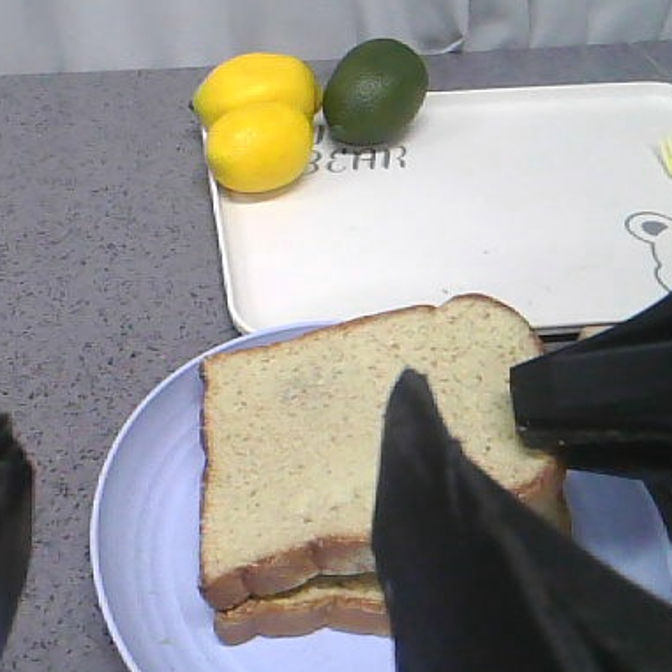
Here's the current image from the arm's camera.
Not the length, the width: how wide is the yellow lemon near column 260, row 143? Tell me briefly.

About 67 millimeters, judging by the image.

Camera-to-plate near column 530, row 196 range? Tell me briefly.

Approximately 567 millimeters.

